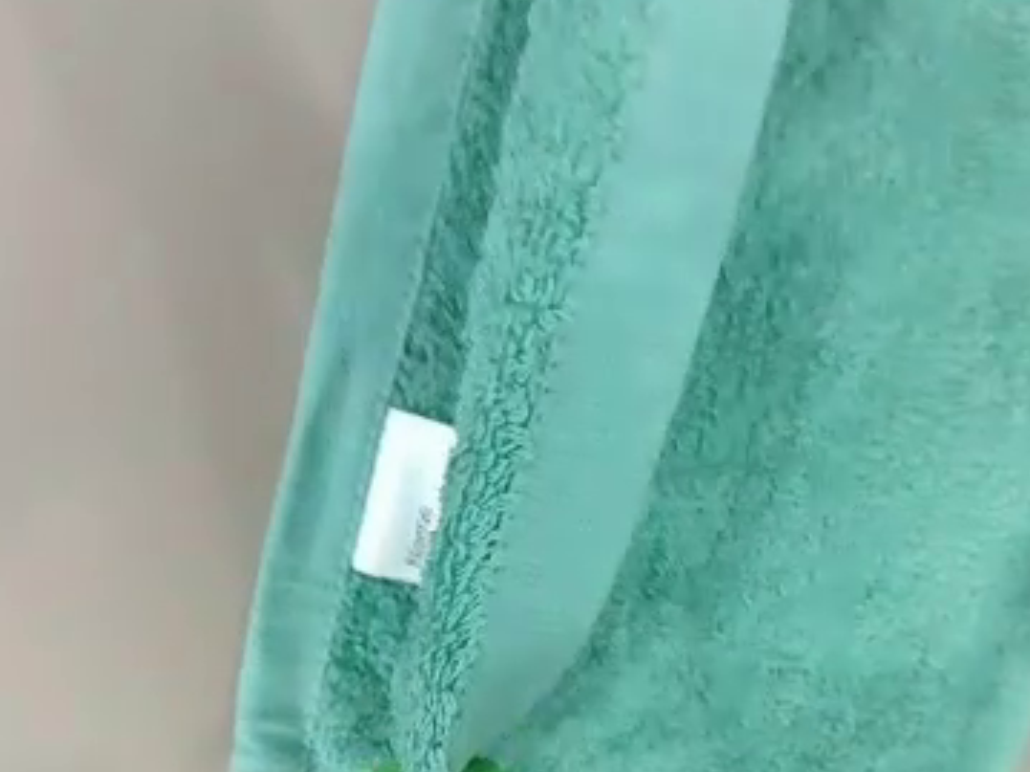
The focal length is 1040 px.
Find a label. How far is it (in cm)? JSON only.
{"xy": [408, 495], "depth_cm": 18.3}
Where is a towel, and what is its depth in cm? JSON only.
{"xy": [816, 394], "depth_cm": 17.5}
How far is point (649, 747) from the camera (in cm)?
19.9
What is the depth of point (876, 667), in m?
0.194
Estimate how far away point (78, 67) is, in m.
0.172
